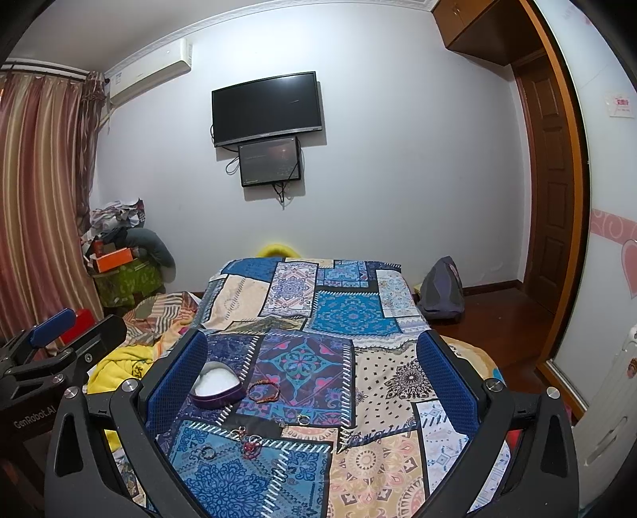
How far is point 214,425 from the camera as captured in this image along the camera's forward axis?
309mm

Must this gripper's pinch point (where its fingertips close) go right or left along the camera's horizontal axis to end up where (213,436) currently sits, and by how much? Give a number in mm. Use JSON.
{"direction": "left", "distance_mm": 150}

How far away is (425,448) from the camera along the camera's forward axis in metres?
0.22

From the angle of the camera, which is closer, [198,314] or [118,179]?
[198,314]

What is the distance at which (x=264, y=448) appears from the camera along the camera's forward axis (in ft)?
0.92

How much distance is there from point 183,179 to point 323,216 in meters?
1.07

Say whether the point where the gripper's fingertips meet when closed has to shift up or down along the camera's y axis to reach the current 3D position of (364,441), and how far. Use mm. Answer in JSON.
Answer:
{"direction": "down", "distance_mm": 211}

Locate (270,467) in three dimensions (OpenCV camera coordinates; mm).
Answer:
(-54, 277, 246)

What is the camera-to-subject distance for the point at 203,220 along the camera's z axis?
165.4 cm

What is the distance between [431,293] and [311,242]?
2.943 feet

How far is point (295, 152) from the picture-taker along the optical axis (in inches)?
55.96

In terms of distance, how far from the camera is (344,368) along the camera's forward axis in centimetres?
43.2

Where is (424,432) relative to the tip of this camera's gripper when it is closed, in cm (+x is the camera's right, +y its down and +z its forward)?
(14.8, 18.7, 11.3)

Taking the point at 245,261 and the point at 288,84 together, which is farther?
the point at 288,84

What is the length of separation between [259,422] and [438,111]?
192.3cm

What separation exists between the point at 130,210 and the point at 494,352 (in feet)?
8.65

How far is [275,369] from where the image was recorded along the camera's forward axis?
0.44m

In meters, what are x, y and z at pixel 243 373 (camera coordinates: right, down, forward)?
(-0.135, 0.219, 0.444)

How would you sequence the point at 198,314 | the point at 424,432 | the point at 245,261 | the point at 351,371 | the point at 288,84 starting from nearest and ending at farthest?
the point at 424,432, the point at 351,371, the point at 198,314, the point at 245,261, the point at 288,84

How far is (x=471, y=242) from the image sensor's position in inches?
62.58

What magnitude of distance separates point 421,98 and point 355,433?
6.103 ft

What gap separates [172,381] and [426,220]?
69.21 inches

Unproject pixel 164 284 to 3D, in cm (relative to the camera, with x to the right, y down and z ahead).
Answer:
(-125.3, 17.6, 183.2)

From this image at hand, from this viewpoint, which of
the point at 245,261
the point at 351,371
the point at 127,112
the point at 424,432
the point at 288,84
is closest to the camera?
the point at 424,432

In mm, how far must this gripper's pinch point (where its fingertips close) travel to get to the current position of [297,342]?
402

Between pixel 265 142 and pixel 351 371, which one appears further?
pixel 265 142

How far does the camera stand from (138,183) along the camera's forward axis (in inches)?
62.17
